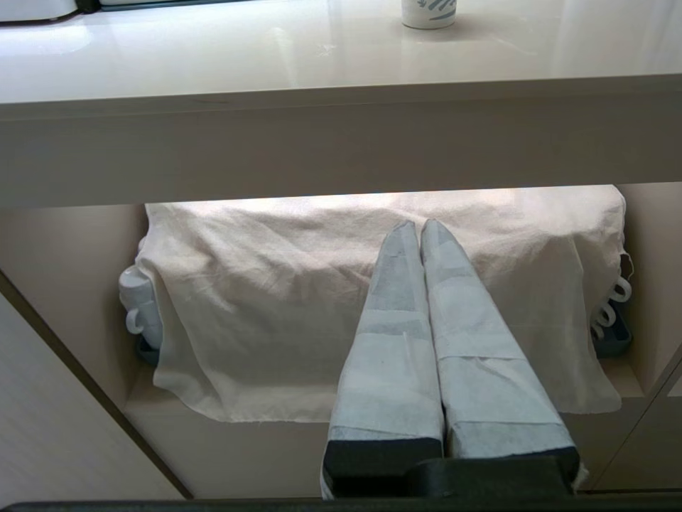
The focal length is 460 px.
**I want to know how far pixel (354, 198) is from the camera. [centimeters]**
72 cm

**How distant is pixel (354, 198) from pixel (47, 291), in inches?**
17 in

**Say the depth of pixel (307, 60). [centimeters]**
41 cm

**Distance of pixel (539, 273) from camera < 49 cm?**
no

